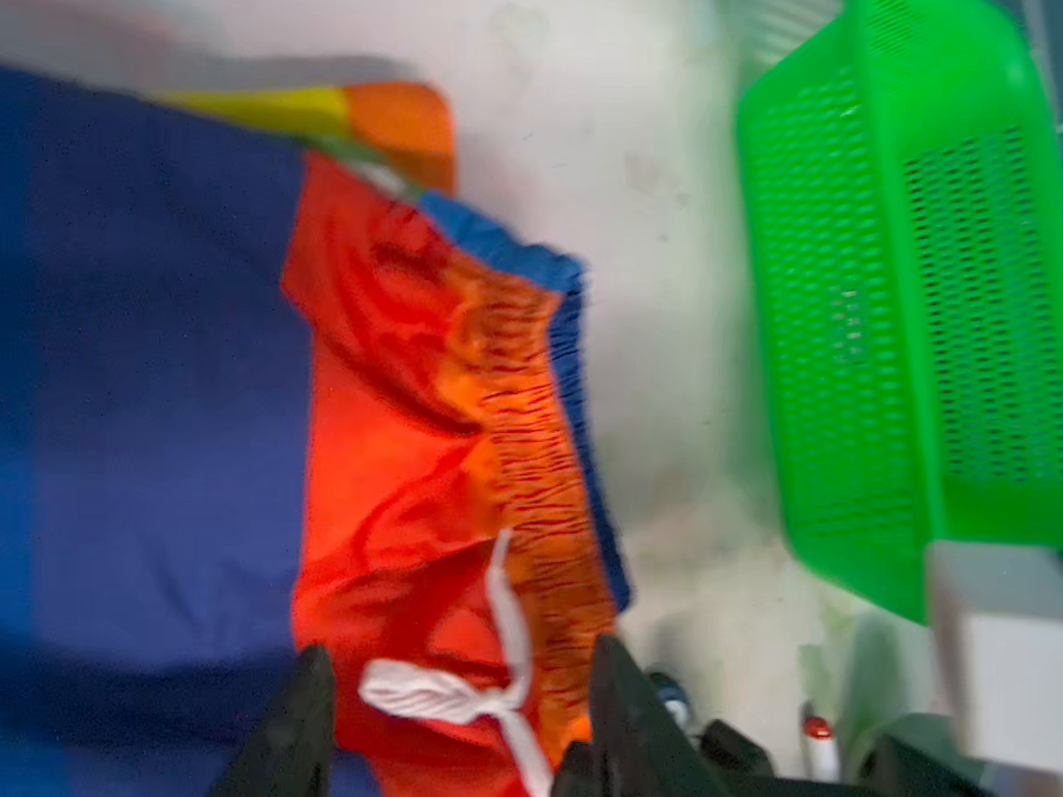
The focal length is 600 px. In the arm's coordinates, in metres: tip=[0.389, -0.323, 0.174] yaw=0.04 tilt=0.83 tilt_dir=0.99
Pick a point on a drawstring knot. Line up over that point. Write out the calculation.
Drawstring knot: at (429, 694)
Where the gripper would land: (261, 548)
Error right in the image ≈ 0.054 m
Error up in the image ≈ -0.047 m
Image right, in the arm's axes = (cos(yaw), sin(yaw)) = (cos(0.04), sin(0.04)) = (0.999, 0.040)
Image up, in the arm's axes = (-sin(yaw), cos(yaw)) = (-0.040, 0.999)
Move = error right · image right + error up · image up = 0.054 · (0.999, 0.040) + (-0.047) · (-0.040, 0.999) = (0.056, -0.045) m
Goal = tip + move = (0.389, -0.323) + (0.056, -0.045) = (0.445, -0.368) m
Distance to move = √(0.056² + (-0.045)²) = 0.072 m
Lined up to begin with (within 0.02 m)? 0.072 ≥ 0.02, so no
